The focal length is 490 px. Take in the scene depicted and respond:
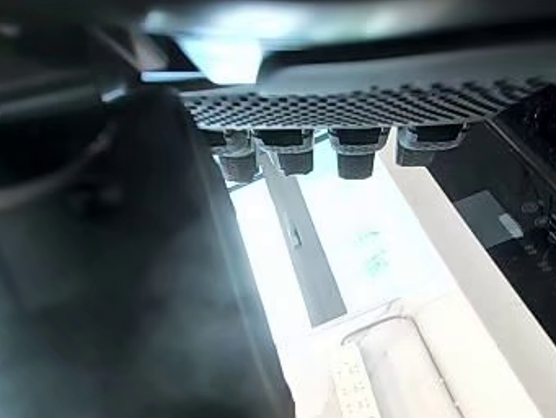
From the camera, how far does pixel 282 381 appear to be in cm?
7.1

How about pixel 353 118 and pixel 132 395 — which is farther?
pixel 353 118

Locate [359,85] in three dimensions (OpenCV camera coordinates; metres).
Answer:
(0.010, -0.015, 0.063)

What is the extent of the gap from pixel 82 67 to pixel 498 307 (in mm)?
407

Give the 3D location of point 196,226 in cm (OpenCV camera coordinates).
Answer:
(-0.9, 0.2, 5.8)

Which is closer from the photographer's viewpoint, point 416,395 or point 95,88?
point 95,88

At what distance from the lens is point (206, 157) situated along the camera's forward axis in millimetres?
63

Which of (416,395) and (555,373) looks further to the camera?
(416,395)

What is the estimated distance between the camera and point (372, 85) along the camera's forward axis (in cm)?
6.3

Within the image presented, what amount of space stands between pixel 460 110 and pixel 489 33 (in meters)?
0.034

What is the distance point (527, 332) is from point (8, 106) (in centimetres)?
40.1

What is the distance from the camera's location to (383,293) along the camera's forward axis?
3.669ft

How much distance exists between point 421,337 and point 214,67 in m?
1.036

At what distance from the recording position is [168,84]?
2.65 inches

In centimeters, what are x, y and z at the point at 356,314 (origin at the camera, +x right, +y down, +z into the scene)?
(17.9, 24.6, 111.1)

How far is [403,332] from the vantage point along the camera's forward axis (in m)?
1.033

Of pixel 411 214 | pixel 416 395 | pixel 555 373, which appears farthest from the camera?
pixel 416 395

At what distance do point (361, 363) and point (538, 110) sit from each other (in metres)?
0.618

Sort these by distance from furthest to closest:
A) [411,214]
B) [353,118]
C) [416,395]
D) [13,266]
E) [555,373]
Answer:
[416,395], [411,214], [555,373], [353,118], [13,266]

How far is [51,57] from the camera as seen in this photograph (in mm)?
54

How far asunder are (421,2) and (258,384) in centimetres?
4.7

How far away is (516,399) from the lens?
1.184ft

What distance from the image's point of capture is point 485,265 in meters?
0.424
